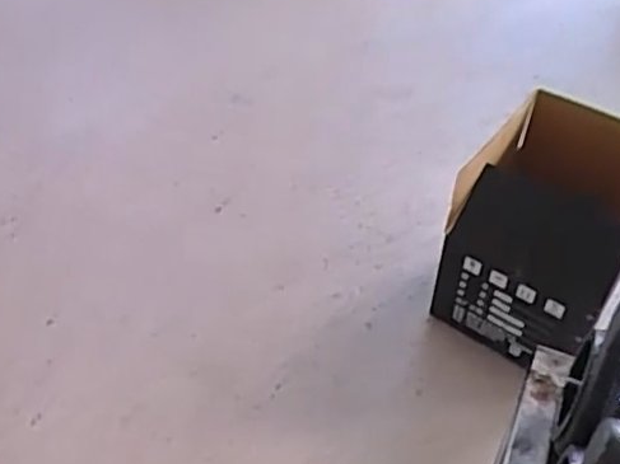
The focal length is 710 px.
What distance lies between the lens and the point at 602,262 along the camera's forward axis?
1455 mm

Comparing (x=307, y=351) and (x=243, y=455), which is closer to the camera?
(x=243, y=455)

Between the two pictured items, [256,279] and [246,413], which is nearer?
[246,413]

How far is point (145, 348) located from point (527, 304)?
0.908 metres

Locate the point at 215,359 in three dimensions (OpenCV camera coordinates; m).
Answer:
(-0.227, 0.306, 1.719)

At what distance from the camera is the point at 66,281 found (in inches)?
73.66

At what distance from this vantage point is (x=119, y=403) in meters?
1.649

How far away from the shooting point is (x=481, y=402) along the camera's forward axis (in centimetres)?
165.8

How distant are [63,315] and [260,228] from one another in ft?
1.894

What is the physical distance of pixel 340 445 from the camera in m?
1.615

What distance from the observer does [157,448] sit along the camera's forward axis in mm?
1584

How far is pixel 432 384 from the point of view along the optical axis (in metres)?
1.716

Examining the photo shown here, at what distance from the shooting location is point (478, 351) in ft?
5.779

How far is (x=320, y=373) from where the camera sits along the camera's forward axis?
5.685 ft

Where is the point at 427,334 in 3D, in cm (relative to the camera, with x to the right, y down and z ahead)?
(29.4, 25.9, 180.0)

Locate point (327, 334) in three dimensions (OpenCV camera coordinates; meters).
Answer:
(0.045, 0.262, 1.816)

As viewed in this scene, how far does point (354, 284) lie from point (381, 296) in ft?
0.267

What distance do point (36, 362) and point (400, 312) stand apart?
2.993 feet

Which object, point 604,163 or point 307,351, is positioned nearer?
point 604,163

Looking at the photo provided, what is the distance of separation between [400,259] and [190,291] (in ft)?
1.887

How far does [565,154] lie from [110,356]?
1179 millimetres
